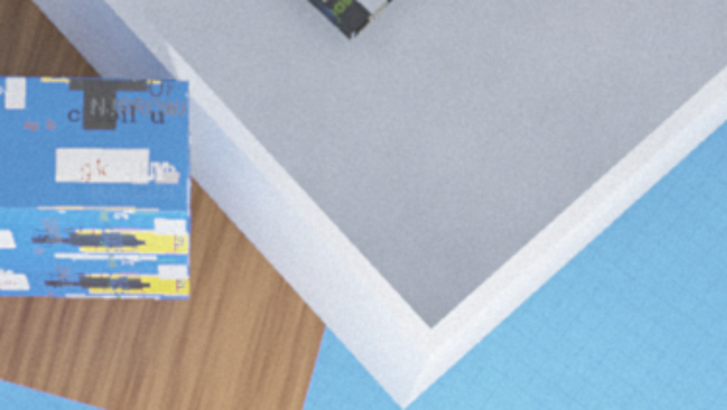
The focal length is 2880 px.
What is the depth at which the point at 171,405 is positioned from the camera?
140.7 cm

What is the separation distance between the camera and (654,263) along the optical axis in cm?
143.6

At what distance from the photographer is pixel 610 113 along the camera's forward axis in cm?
144.7

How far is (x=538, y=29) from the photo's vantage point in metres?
1.454

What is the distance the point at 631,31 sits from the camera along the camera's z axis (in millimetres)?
1456

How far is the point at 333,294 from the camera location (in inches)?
52.71

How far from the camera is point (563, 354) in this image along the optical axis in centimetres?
142.4

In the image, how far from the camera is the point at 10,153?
121.0cm
